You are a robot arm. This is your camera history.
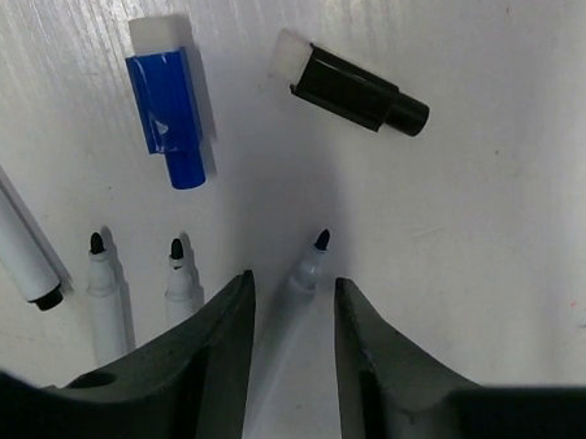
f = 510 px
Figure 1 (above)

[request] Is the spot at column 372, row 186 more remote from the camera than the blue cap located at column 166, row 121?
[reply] Yes.
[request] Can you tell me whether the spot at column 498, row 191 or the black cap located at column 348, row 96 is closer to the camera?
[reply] The black cap located at column 348, row 96.
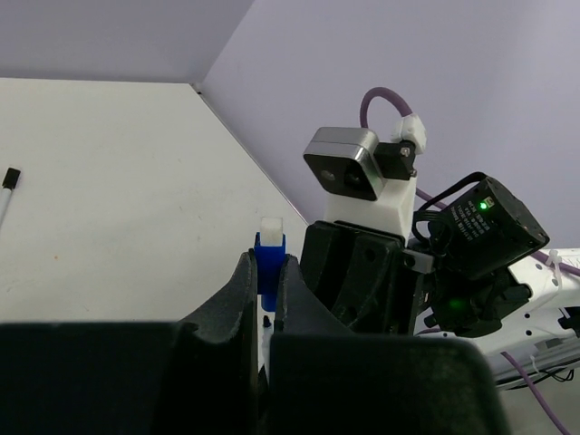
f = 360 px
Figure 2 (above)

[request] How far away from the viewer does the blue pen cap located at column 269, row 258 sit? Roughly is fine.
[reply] About 0.14 m.
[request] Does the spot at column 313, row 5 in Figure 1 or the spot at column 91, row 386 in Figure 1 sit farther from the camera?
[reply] The spot at column 313, row 5 in Figure 1.
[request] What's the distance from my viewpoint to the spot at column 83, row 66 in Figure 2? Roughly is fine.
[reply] About 0.62 m.
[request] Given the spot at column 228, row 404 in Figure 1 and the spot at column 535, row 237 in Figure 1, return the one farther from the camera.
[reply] The spot at column 535, row 237 in Figure 1.
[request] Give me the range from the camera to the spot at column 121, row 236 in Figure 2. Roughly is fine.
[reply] About 0.50 m.
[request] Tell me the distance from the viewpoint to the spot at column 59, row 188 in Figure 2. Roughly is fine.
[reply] About 0.48 m.
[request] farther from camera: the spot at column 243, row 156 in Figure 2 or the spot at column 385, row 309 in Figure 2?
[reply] The spot at column 243, row 156 in Figure 2.
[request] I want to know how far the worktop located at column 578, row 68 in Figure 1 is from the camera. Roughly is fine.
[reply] About 0.13 m.
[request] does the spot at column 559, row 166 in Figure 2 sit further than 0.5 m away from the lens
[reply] Yes.
